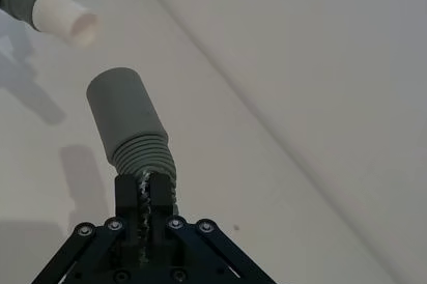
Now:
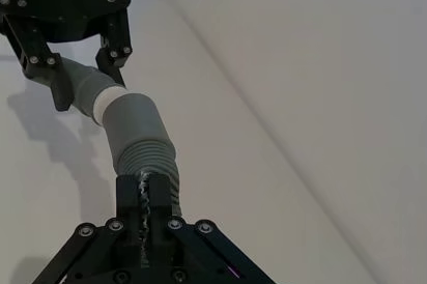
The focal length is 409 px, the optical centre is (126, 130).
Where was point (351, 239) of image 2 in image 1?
[294, 154]
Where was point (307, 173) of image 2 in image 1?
[249, 94]
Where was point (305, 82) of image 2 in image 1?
[243, 1]
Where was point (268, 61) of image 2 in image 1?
out of view
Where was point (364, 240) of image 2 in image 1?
[306, 154]
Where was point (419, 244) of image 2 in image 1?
[356, 149]
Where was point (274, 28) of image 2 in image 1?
out of view
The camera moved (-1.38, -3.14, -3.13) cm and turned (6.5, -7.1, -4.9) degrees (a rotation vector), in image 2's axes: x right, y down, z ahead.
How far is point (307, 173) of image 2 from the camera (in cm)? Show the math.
Same point in image 1: (249, 94)
Lens distortion: small
Without the rotation = (249, 94) rotated by (-6.5, 7.1, 4.9) degrees = (307, 153)
Disparity in y = 153 - 173 = -20 px
Pixels from centre = 153 - 130 = 23 px
Depth = (focal length · move down - pixels from centre · move ahead) / disparity = (409 · (-3.14) - 23 · (-3.13)) / (-20) = (-1284.26 - (-71.99)) / (-20) = -1212.27 / (-20) = 60.6 cm
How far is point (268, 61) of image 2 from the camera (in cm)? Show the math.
Same point in image 1: out of view, so can't triangulate
Depth ≈ 67.9 cm
